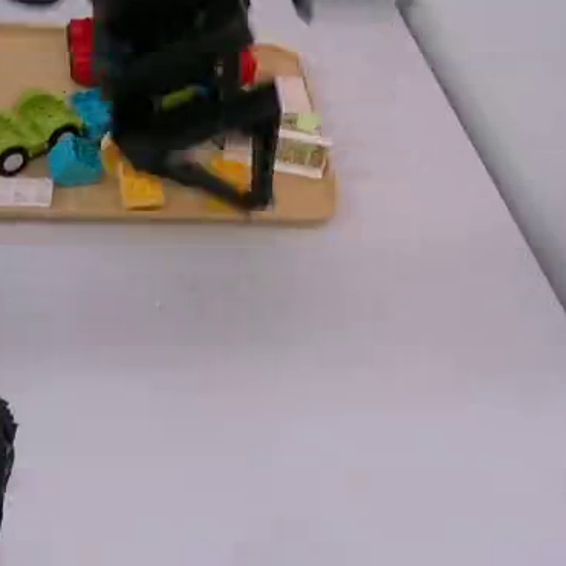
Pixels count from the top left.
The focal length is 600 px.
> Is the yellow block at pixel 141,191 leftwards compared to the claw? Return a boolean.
True
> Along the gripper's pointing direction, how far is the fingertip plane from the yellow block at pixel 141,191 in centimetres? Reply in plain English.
37.8 cm forward.
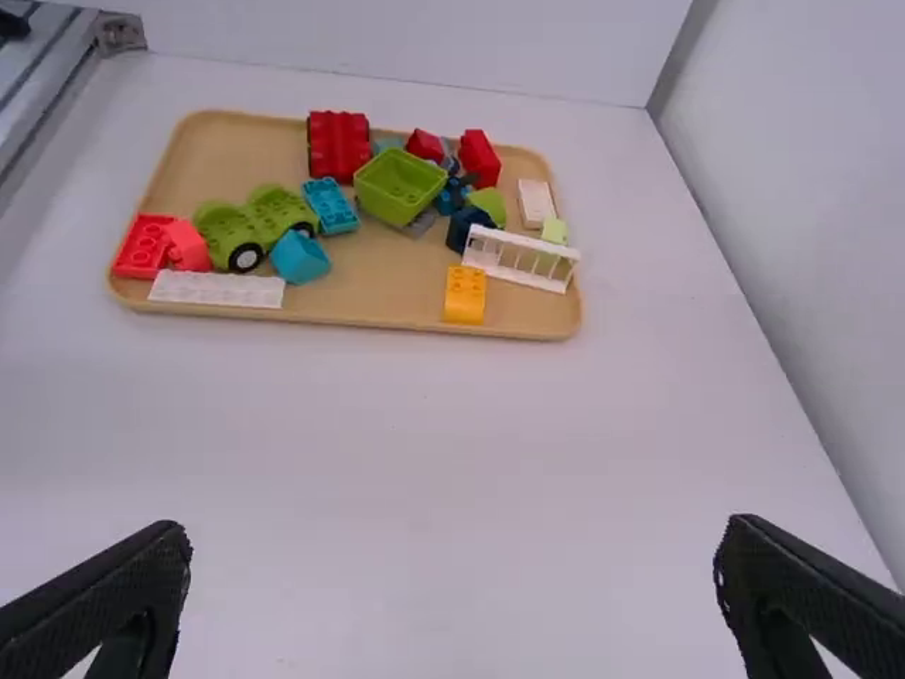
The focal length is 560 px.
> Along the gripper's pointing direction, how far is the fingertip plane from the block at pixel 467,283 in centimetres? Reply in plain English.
36.4 cm forward.
